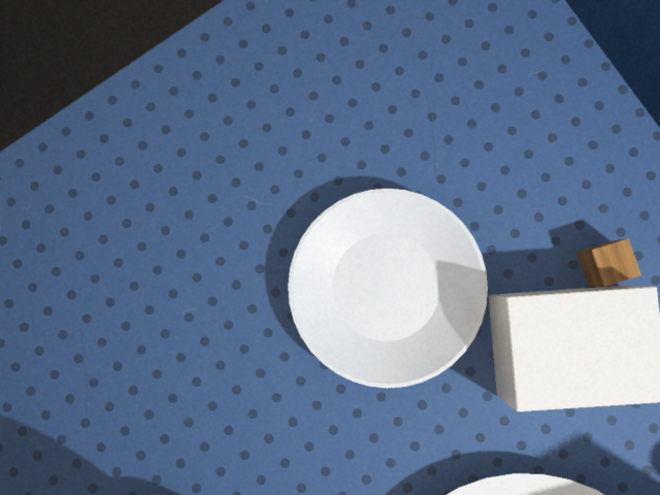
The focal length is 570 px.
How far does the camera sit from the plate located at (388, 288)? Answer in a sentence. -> The depth is 477 mm.
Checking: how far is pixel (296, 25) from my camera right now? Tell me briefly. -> Maybe 496 mm.
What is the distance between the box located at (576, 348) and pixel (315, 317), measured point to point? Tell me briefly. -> roughly 200 mm
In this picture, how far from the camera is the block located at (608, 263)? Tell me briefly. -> Roughly 448 mm.
